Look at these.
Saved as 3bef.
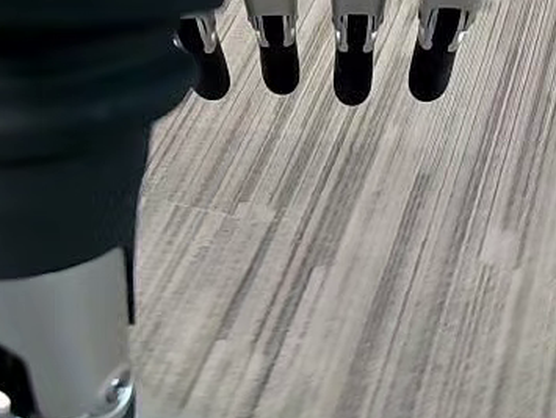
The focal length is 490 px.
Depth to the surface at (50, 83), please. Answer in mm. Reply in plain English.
Somewhere near 51 millimeters.

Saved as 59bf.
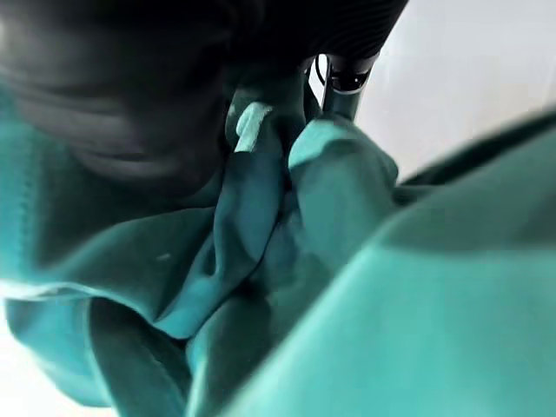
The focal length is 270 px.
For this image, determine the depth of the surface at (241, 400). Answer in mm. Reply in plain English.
The depth is 56 millimeters.

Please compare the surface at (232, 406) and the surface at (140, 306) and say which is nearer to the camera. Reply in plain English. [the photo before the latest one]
The surface at (232, 406) is closer to the camera.

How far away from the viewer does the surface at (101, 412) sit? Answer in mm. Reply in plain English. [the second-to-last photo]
Somewhere near 73 millimeters.

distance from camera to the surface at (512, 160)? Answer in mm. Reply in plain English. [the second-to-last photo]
585 millimeters, roughly.

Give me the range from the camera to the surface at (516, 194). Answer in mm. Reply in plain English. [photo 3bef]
About 558 millimeters.

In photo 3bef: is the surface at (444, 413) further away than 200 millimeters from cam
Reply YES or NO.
YES

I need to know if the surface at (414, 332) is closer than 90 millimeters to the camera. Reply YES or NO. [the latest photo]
YES

